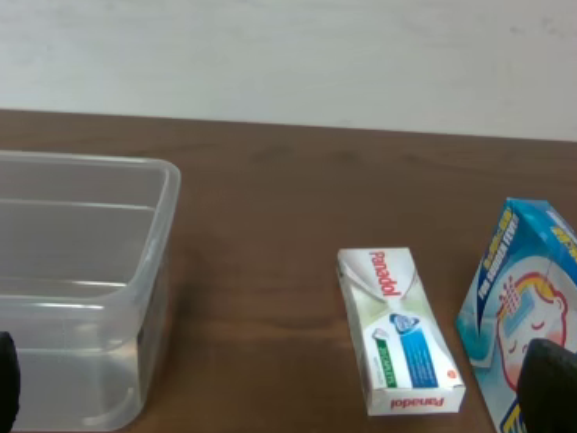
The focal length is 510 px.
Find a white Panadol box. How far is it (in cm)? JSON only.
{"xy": [413, 382], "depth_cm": 27.0}
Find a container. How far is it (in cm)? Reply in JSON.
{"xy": [13, 239], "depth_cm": 33.8}
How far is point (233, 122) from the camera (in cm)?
61.1
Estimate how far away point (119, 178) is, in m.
0.312
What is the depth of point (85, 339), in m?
0.222
